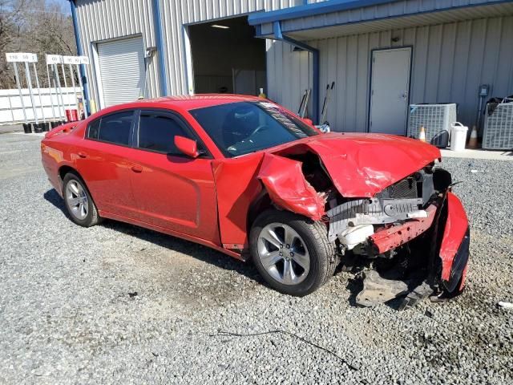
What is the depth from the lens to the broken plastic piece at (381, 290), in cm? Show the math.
Edge pixels: (359, 291), (407, 291)
Physical size across the line of sight ≈ 36.6 cm
Size in the image = 407 - 359 = 48 px
Focal length ≈ 420 px
Depth = focal length × physical size / size in the image = 420 × 36.6 / 48 = 320.2 cm
